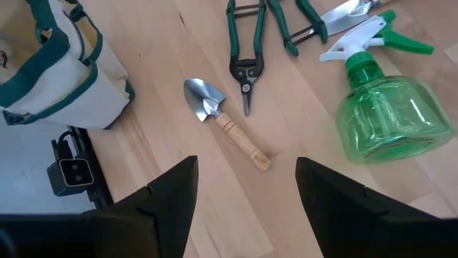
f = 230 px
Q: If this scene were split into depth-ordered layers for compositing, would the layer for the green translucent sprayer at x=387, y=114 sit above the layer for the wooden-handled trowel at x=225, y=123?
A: yes
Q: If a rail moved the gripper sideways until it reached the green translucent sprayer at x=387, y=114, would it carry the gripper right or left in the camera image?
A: right
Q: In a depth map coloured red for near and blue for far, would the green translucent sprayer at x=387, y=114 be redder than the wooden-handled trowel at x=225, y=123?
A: yes
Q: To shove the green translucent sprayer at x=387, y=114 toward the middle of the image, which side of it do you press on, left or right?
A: right
